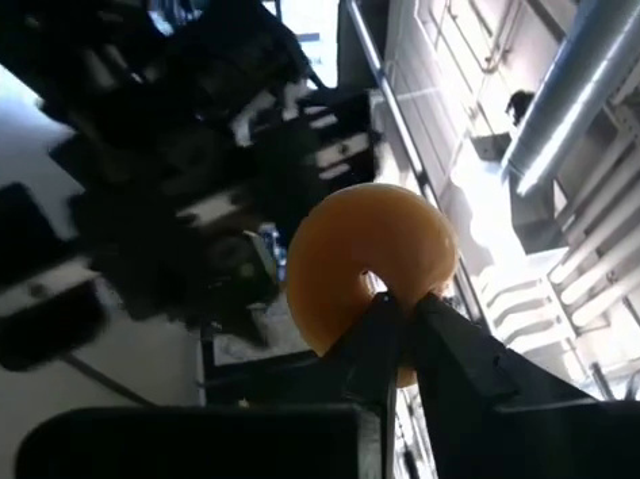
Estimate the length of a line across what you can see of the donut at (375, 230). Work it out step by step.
Actual span ≈ 4.5 cm
Edges: (286, 293), (446, 220)
Apparent span = √((446 − 286)² + (293 − 220)²) = 176 px
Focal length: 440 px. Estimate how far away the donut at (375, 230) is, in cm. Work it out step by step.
Depth = focal length × actual span / apparent span = 440 × 4.5 / 176 = 11.2 cm
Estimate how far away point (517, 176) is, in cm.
259.0
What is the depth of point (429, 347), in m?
0.090
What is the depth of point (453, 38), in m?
3.792
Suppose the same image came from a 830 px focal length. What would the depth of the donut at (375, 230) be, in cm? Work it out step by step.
Depth = focal length × actual span / apparent span = 830 × 4.5 / 176 = 21.2 cm
